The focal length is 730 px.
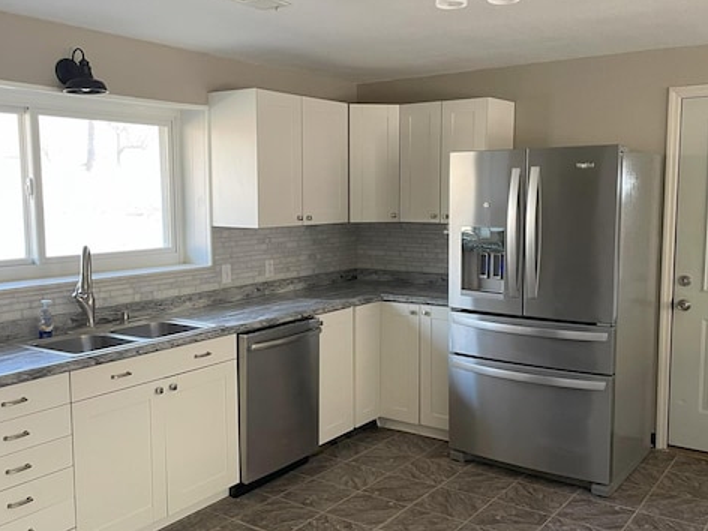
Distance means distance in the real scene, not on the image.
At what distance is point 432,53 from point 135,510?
286 centimetres

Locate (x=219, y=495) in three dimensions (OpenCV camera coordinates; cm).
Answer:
(-66, 114, 358)

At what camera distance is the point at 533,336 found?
147 inches

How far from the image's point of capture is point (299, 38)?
3.73 m

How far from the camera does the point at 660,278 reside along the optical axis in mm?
4143

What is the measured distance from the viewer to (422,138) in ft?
15.2

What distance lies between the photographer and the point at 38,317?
3.33m

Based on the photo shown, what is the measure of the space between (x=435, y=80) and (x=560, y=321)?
2000 millimetres

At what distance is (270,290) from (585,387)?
2017 millimetres

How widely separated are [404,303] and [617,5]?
2.04 meters

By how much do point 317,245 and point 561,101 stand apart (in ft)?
6.03

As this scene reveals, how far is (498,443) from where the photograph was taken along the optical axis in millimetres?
3918

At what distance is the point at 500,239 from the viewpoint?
3.79m

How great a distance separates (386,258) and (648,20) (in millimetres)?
2411

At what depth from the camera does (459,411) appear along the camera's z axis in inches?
160

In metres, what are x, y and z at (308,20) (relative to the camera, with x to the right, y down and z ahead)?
(-0.21, -1.12, 3.35)

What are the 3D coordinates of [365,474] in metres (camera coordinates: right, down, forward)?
(0.06, 1.13, 3.91)

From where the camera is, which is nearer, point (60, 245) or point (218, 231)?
point (60, 245)

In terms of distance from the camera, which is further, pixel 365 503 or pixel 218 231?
pixel 218 231

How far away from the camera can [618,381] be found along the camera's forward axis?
365cm
